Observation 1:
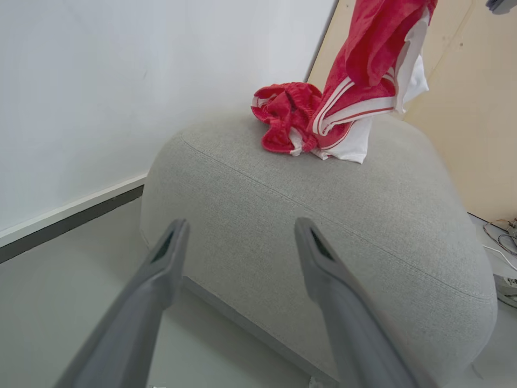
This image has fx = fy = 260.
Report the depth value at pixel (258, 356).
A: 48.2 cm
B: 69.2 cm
A
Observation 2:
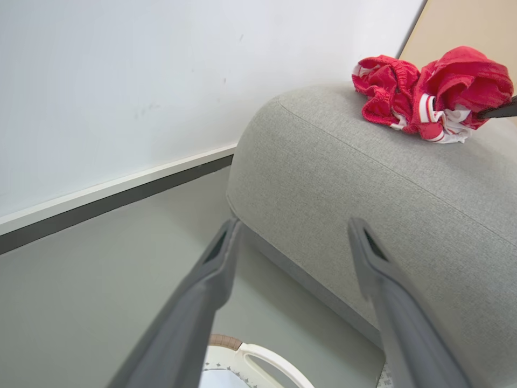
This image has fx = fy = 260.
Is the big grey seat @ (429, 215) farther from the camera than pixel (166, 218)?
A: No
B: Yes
A
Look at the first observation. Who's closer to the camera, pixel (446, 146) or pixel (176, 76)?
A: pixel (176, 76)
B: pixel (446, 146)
A
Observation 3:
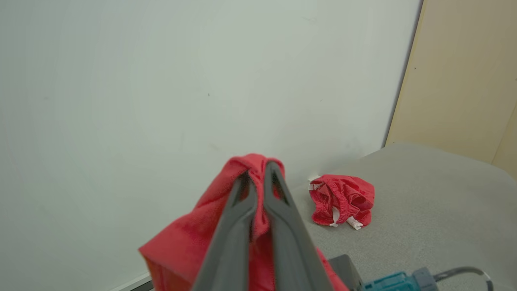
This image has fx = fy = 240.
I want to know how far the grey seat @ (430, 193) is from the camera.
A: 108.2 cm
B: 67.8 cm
B
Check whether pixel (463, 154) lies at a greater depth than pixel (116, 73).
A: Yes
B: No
A
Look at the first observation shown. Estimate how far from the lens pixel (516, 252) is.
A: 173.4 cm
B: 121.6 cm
B
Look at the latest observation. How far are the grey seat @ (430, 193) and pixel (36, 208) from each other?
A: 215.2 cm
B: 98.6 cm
B
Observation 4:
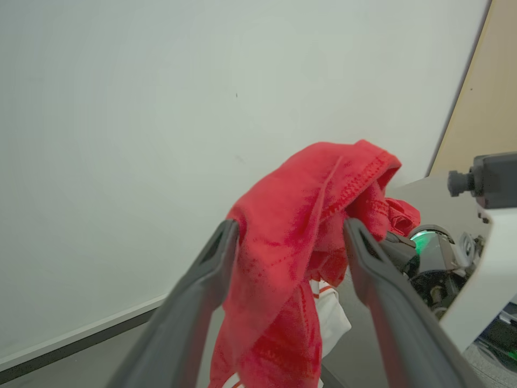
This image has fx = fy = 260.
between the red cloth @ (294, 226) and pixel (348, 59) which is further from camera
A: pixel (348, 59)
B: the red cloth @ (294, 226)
A
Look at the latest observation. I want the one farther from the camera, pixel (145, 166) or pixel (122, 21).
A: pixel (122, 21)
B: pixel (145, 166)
B
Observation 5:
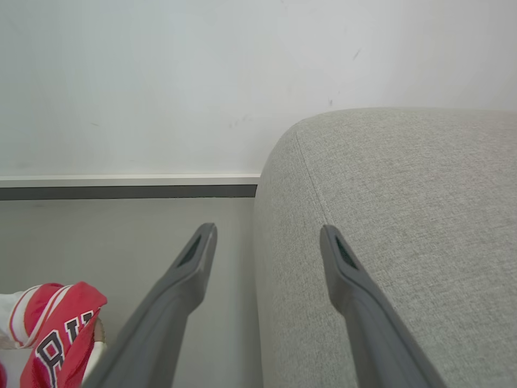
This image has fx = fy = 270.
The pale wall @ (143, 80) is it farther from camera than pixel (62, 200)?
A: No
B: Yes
A
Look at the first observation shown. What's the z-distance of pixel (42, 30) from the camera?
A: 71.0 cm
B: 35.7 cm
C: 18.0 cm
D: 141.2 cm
B
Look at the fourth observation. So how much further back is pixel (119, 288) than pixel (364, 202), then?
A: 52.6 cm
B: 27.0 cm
A
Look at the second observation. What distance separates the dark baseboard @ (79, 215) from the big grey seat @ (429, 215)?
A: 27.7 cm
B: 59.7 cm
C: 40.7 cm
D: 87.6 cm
B
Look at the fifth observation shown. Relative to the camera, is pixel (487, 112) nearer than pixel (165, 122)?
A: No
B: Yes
B
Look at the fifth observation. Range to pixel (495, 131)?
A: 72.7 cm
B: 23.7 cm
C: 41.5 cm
B
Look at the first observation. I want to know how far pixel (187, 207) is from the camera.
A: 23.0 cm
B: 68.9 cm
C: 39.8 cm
C
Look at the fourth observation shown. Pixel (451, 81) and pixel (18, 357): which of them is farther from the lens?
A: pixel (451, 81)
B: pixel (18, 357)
A
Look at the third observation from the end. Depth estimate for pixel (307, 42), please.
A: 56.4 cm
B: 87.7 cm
B
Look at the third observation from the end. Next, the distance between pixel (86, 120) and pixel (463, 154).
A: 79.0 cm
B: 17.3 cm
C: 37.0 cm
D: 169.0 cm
D
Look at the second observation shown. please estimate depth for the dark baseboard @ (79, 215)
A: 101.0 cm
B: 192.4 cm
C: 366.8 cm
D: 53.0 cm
D
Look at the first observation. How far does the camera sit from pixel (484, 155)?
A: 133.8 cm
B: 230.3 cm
A
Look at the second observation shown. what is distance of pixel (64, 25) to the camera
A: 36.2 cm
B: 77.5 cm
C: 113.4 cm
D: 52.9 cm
A
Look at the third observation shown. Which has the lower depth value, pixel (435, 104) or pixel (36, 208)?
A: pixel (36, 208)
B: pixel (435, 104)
A
